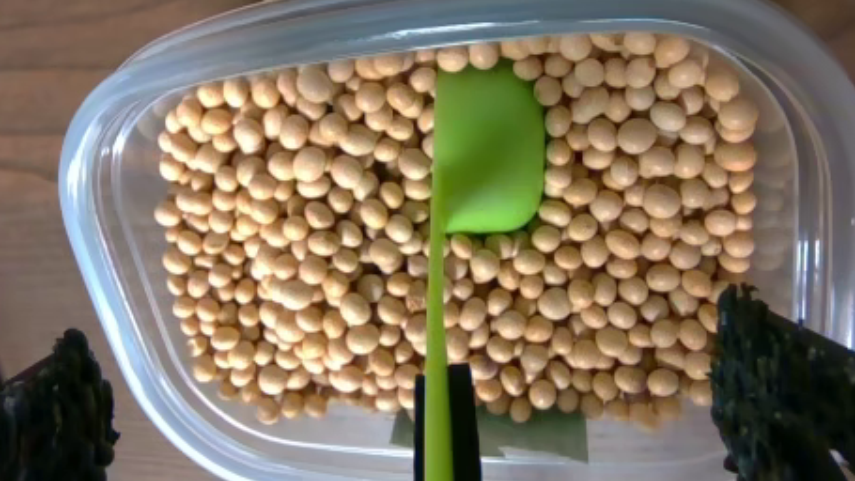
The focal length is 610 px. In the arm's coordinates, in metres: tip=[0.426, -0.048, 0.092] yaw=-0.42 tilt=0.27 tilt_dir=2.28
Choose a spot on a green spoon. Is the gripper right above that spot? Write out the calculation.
Green spoon: pixel (487, 188)
Spot straight below the gripper: (442, 237)
Gap right in the image ≈ 0.010 m
Gap up in the image ≈ 0.014 m
Image right, in the arm's axes = (cos(yaw), sin(yaw)) = (cos(-0.42), sin(-0.42)) = (0.913, -0.408)
Image up, in the arm's axes = (-sin(yaw), cos(yaw)) = (0.408, 0.913)
Move = gap right × image right + gap up × image up = 0.010 × (0.913, -0.408) + 0.014 × (0.408, 0.913) = (0.015, 0.009) m
New position = tip + move = (0.426, -0.048) + (0.015, 0.009) = (0.441, -0.039) m
Distance to move = √(0.015² + 0.009²) = 0.017 m
Lined up (within 0.02 m)? 0.017 < 0.02, so yes
